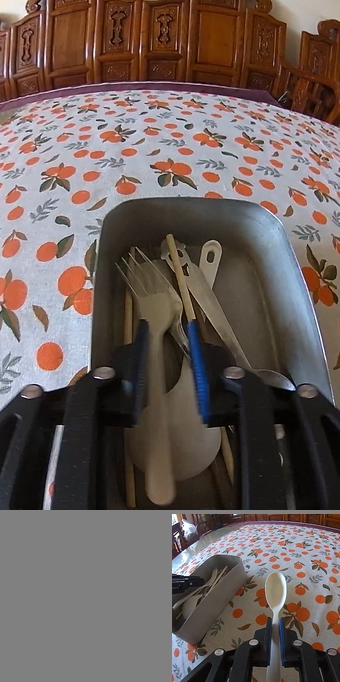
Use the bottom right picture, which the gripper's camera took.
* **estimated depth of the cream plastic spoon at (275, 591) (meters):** 0.155
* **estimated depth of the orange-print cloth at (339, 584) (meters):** 0.191
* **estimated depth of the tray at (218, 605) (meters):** 0.204
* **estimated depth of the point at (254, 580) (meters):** 0.254
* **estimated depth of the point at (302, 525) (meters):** 0.827
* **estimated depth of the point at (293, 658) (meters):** 0.065
